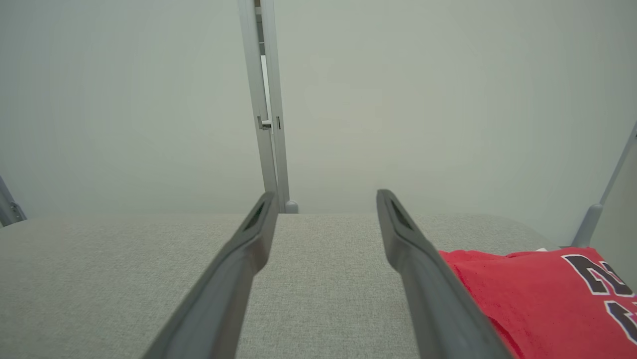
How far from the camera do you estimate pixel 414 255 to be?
0.073 m

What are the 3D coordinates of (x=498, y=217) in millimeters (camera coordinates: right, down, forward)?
(339, 75, 460)

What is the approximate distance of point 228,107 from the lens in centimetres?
66.5

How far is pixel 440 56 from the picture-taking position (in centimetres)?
58.9

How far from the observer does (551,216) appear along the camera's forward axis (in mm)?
726

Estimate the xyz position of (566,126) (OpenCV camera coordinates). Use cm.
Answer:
(65.8, -13.5, 63.1)

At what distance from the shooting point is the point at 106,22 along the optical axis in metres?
0.593

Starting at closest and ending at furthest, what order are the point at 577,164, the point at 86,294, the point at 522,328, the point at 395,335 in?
the point at 522,328 < the point at 395,335 < the point at 86,294 < the point at 577,164

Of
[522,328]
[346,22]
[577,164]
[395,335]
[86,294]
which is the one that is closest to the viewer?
[522,328]

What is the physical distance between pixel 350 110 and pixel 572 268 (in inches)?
20.64

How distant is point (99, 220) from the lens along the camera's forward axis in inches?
18.17

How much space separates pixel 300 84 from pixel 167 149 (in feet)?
1.450

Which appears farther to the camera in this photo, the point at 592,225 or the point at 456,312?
the point at 592,225

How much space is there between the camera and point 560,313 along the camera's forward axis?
192 millimetres

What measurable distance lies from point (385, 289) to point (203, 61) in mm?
660

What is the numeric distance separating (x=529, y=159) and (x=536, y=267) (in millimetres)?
595

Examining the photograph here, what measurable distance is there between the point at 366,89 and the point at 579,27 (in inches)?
20.32

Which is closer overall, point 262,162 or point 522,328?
point 522,328

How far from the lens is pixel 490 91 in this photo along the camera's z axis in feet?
2.010

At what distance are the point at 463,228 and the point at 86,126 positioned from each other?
101.5 cm

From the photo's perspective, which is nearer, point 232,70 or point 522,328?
point 522,328

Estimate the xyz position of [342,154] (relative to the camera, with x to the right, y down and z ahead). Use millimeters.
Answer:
(66, -66, 697)

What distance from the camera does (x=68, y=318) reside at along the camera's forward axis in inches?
10.09
